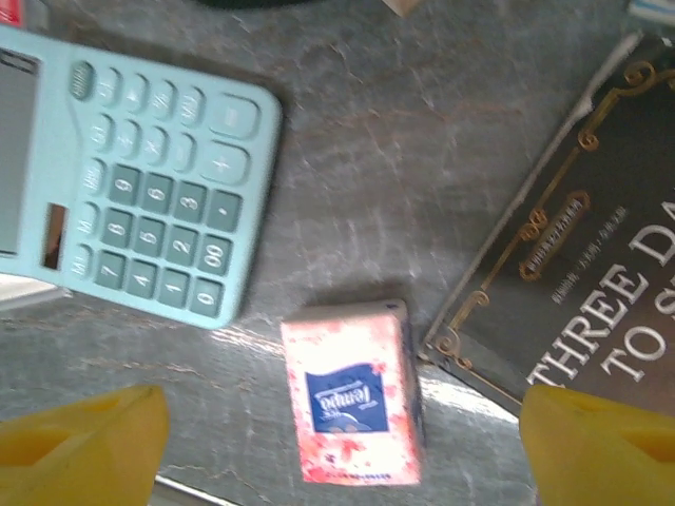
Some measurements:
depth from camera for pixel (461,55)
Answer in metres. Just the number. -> 0.175
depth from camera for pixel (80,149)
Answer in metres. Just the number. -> 0.198
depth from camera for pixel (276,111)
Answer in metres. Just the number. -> 0.188
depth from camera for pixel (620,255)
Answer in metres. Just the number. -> 0.155
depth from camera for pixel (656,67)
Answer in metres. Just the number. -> 0.138
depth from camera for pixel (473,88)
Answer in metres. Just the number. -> 0.175
